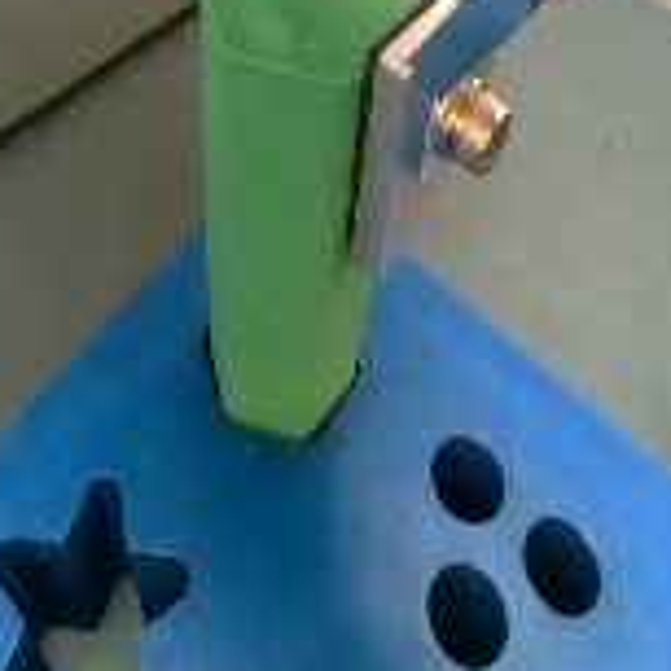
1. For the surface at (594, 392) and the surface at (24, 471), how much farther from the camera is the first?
9.4 cm.
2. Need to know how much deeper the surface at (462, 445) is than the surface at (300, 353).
3.0 cm.
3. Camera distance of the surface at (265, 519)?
16.8 cm.
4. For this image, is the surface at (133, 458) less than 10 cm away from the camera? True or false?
False.
